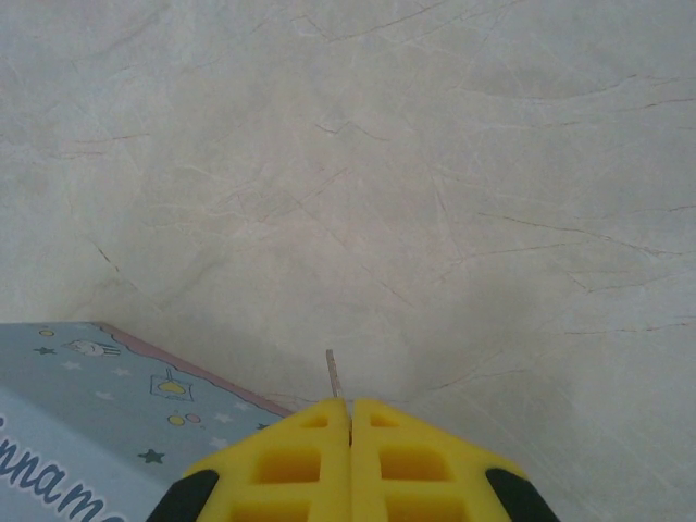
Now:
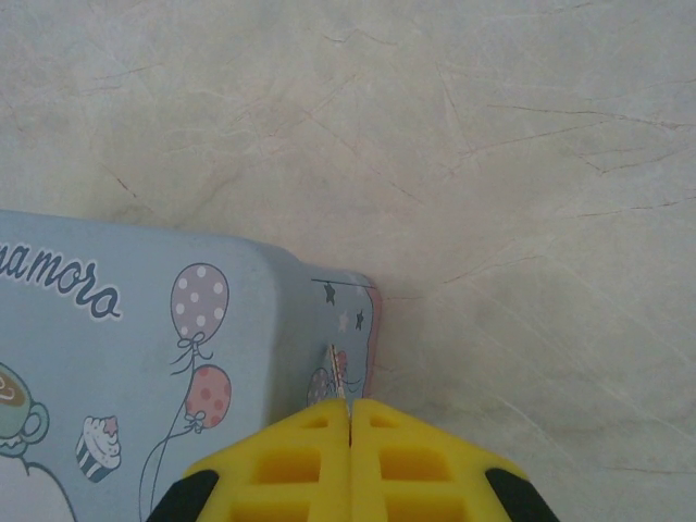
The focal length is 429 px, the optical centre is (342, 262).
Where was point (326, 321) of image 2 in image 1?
hidden
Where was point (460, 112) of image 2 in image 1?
[451, 217]
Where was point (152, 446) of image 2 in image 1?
out of view
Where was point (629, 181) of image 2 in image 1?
[613, 302]
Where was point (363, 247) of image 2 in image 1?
[353, 345]
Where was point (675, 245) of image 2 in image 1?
[657, 370]
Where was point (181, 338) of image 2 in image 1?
hidden
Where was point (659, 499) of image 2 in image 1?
out of view
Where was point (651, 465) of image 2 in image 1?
out of view
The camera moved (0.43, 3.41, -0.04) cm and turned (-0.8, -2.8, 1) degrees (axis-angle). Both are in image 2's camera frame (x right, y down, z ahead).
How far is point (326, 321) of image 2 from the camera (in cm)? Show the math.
Match in image 1: hidden, so can't triangulate
Depth ≈ 10.7 cm
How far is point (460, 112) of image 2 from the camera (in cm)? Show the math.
Match in image 1: (451, 217)
Lens distortion: small
Corrected for the turn = (451, 217) rotated by (0.8, 2.8, -1) degrees = (473, 208)
Disparity in y = 208 - 112 = 96 px
Pixels from centre = 208 - 262 = -54 px
Depth = (focal length × move down - pixels from centre × move ahead) / disparity = (429 × 3.41 - (-54) × (-0.04)) / 96 = (1462.89 - 2.16) / 96 = 1460.73 / 96 = 15.2 cm
